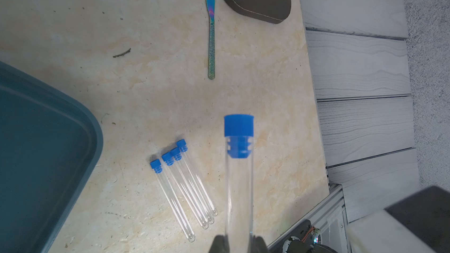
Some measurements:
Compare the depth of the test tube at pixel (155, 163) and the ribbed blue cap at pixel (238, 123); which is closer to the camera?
ribbed blue cap
